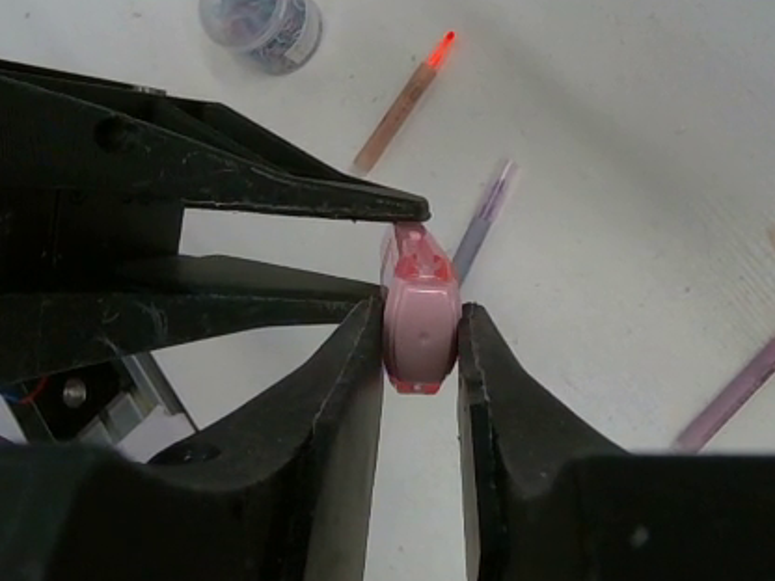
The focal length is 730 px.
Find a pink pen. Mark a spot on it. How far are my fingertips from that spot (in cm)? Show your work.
Where the fingertips would meet: pixel (424, 317), depth ≈ 14.9 cm
Pink pen: pixel (423, 308), depth ≈ 13.3 cm
Ahead = object depth - fingertip depth = 13.3 - 14.9 = -1.6 cm
Right of the fingertips ≈ 0.1 cm
Down from the fingertips ≈ -0.3 cm
Distance = √(ahead² + right² + down²) = √((-1.6)² + 0.1² + (-0.3)²) = 1.6 cm
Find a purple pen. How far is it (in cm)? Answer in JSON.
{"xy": [738, 391], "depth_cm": 37.8}
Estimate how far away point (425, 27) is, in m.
0.463
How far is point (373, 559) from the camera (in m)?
0.432
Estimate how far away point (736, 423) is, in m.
0.382
